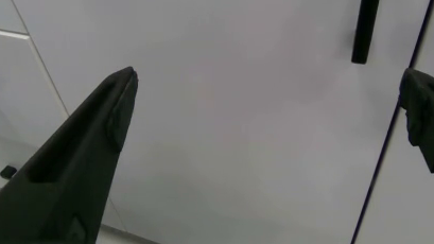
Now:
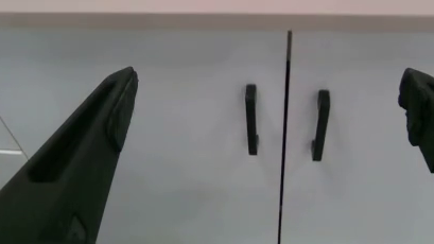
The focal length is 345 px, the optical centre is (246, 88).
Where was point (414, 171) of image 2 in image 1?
out of view
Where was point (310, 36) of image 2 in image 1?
out of view
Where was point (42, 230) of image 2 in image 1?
on the gripper
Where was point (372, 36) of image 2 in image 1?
out of view
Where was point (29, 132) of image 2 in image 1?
out of view
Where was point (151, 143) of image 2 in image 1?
[195, 30]
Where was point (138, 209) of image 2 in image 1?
[166, 148]
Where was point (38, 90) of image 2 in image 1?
out of view
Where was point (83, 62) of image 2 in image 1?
out of view
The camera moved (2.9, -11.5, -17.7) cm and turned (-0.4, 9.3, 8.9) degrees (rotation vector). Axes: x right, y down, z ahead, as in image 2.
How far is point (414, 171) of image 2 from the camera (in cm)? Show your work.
Same point in image 1: out of view, so can't triangulate
Estimated depth ≈ 45.0 cm
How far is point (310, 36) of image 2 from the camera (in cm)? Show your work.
Same point in image 1: out of view, so can't triangulate
Estimated depth ≈ 33.5 cm
